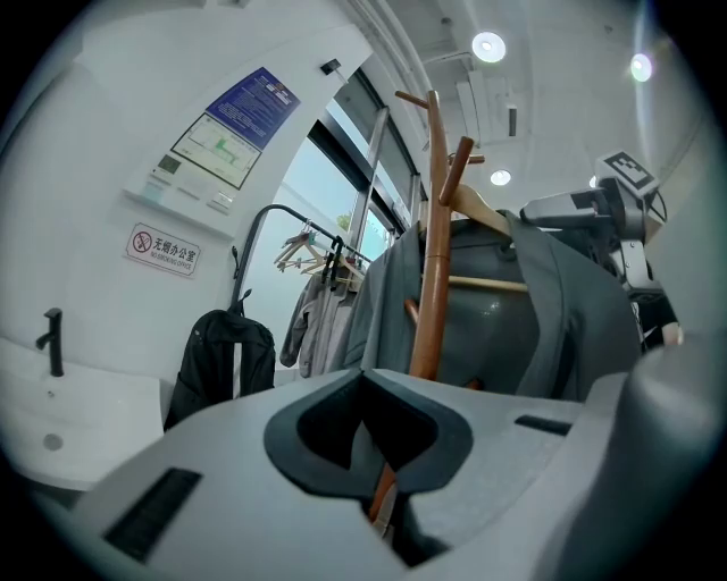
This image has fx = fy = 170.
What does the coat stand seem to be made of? Brown wood
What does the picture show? A fisheye view past a gripper of a white room with clothes on a coat stand and a rack, a black backpack, a sink and signs on the wall.
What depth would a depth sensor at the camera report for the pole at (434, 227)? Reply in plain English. The picture puts the pole at (434, 227) at a depth of 0.21 m.
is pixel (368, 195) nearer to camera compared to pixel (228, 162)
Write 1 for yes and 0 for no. 0
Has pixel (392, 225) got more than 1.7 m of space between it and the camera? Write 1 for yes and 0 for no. 1
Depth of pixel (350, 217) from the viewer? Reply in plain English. The distance between the lens and pixel (350, 217) is 1.64 m.
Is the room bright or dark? Bright
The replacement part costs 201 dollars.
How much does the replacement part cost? The replacement part costs 201 dollars.
